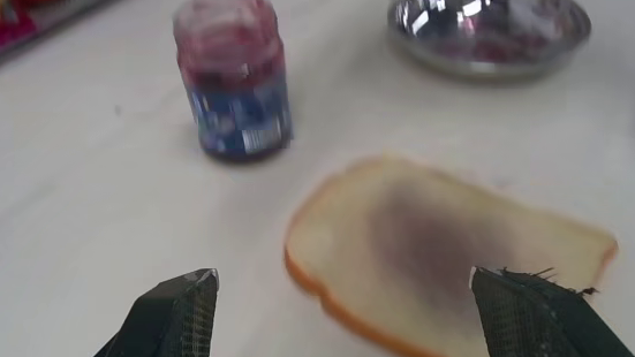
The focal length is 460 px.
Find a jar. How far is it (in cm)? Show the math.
Position in the image: (233, 73)
Edge pixels: (184, 83), (285, 69)
Size in pixels = √((285 − 184)² + (83 − 69)²) = 102 px
Real size ≈ 5.3 cm
Depth = focal length × real size / size in pixels = 460 × 5.3 / 102 = 23.9 cm
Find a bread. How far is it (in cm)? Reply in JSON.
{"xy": [435, 265], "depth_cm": 20.5}
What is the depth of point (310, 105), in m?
0.307
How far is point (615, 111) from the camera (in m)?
0.286
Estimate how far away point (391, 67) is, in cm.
33.3
